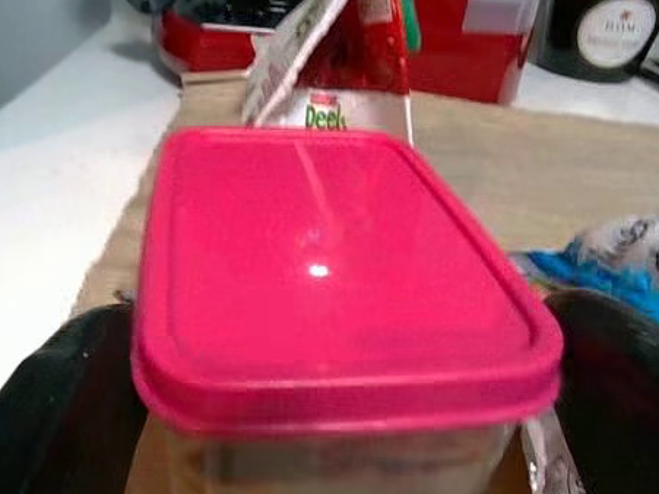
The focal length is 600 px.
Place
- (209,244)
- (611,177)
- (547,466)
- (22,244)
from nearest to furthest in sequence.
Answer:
1. (209,244)
2. (547,466)
3. (22,244)
4. (611,177)

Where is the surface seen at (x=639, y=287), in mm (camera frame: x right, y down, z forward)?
(73, 10, 144)

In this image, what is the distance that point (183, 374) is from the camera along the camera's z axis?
6.7cm

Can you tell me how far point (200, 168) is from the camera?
122mm

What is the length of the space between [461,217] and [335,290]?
34 mm

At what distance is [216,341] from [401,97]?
0.409 ft

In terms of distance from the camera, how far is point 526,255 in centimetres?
18.3

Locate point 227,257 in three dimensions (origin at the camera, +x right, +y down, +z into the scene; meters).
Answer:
(-0.017, 0.002, 0.094)

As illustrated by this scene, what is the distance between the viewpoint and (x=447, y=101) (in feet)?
1.30

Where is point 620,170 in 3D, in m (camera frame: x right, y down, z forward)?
(0.162, -0.043, 0.340)

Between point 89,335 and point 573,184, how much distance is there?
0.28 m

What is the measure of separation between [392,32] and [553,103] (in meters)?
0.33

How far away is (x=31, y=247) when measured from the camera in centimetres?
21.0

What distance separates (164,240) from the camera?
0.312 feet

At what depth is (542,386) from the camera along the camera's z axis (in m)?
0.08

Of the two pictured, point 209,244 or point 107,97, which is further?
point 107,97

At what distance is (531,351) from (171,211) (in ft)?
0.21

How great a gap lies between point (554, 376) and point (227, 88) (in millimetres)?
321

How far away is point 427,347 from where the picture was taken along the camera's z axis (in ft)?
0.26

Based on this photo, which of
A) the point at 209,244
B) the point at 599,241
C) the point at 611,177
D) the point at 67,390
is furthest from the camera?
the point at 611,177

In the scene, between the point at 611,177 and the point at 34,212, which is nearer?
the point at 34,212

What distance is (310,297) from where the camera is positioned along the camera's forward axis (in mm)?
88
